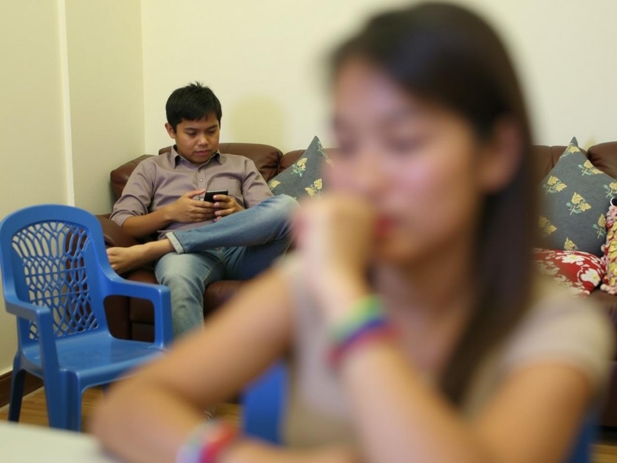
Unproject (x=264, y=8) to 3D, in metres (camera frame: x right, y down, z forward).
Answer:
(-0.23, -1.15, 3.17)

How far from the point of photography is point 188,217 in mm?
2490

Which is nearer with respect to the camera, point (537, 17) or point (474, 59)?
point (474, 59)

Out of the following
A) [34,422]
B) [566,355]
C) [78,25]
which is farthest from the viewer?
[78,25]

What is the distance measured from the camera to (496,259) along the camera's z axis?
647 millimetres

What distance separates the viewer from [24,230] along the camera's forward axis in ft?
6.43

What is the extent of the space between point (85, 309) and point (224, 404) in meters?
0.66

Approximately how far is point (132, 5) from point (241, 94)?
743 millimetres

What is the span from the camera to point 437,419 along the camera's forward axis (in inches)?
18.7

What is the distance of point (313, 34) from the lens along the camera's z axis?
3.12 meters

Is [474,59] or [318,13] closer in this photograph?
[474,59]

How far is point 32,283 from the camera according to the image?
1.95 m

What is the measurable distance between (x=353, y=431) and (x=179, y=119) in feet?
7.45

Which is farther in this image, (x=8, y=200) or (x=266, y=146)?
(x=266, y=146)

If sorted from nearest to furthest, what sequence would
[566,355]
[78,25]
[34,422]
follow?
1. [566,355]
2. [34,422]
3. [78,25]

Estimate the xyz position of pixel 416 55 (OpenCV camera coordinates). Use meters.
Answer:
(0.10, -0.16, 0.58)

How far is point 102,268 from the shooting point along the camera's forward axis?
2.01m

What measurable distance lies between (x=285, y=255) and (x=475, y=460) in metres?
2.08

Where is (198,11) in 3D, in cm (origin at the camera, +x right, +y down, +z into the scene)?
(-58, -116, 325)

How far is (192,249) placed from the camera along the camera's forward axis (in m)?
2.34

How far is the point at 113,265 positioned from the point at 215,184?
26.0 inches

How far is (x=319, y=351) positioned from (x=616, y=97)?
8.75 ft

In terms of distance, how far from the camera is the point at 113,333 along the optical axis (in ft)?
7.80
